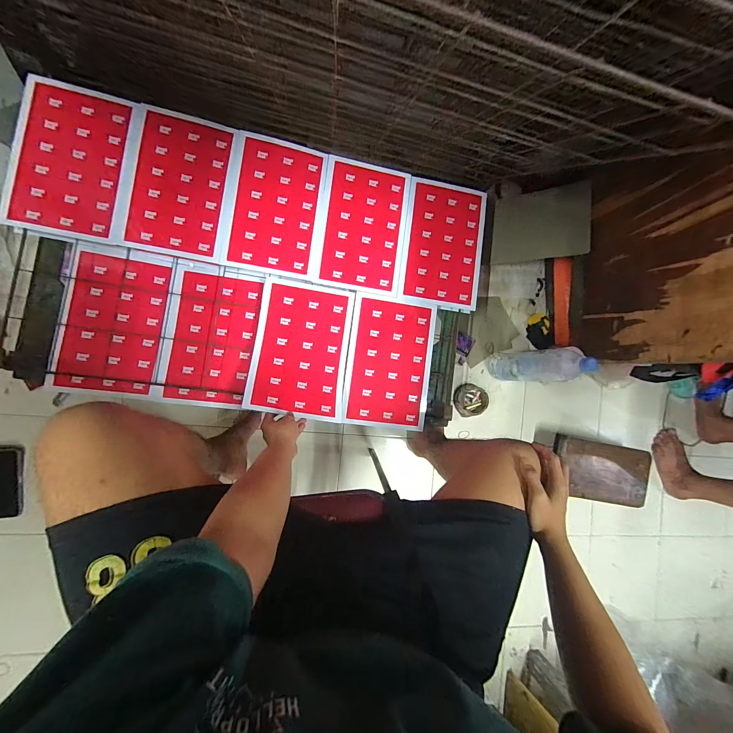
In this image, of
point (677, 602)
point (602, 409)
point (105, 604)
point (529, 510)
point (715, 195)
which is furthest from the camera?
point (677, 602)

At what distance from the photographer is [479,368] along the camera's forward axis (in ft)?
3.413

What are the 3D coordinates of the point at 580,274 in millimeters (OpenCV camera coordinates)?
(617, -266, 903)

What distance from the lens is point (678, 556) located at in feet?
4.052

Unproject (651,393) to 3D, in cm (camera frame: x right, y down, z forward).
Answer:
(102.9, 9.8, 113.0)

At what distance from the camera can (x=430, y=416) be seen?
869mm

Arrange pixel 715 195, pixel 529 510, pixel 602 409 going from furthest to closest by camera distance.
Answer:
pixel 602 409 → pixel 715 195 → pixel 529 510

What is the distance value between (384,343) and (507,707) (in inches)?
50.99

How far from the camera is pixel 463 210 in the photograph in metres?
0.843

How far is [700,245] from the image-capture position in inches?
24.78

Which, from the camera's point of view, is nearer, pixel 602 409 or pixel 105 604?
pixel 105 604

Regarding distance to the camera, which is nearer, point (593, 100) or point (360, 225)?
point (593, 100)

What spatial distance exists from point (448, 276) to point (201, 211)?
62.6 cm

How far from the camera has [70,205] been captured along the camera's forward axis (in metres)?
0.694

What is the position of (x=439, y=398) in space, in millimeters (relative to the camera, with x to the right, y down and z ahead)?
(204, 90, 871)

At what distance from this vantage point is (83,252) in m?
0.709

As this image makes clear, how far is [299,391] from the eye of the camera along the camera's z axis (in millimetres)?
714

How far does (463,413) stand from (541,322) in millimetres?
406

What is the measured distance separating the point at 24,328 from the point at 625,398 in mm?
1750

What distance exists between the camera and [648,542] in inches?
47.31

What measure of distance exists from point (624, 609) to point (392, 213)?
5.457ft

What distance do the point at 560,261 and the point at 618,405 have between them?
1.830 ft

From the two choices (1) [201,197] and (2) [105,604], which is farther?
(1) [201,197]
